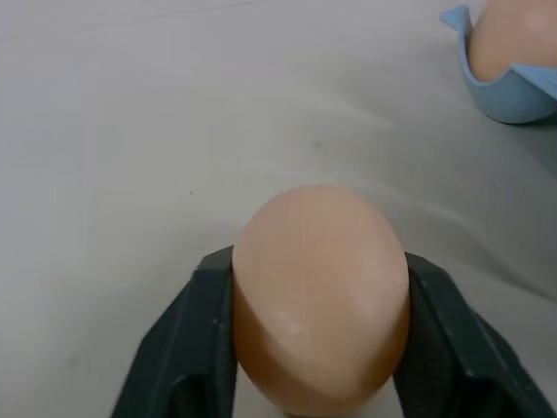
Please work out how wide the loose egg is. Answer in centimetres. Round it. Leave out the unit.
3

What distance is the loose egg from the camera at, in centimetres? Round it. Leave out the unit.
7

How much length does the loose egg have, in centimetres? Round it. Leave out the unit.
5

